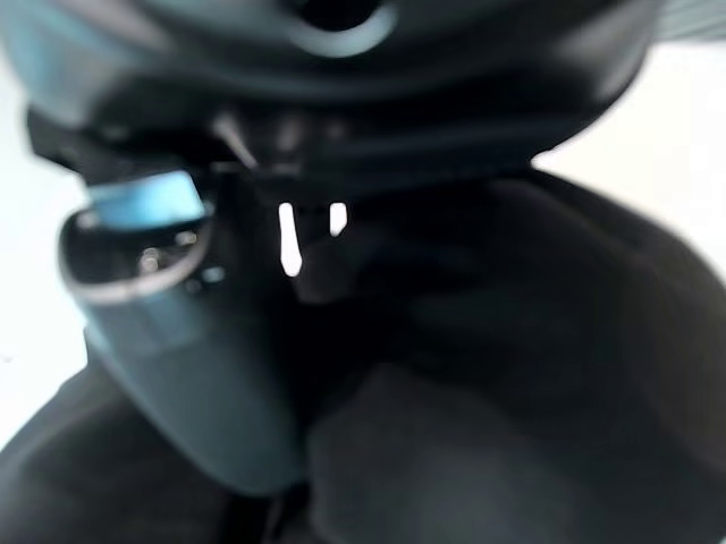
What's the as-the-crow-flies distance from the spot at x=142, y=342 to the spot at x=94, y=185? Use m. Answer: It's about 0.032 meters.
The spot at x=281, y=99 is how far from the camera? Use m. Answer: 0.060 meters or so.
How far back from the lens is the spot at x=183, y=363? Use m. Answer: 0.077 meters.
